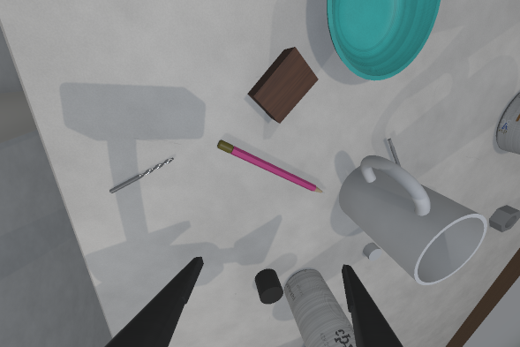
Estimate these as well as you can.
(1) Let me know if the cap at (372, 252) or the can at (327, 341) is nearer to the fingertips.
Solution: the can
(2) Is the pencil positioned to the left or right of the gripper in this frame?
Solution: left
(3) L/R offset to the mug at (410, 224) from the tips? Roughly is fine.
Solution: 99 mm to the right
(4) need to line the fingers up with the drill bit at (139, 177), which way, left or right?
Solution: left
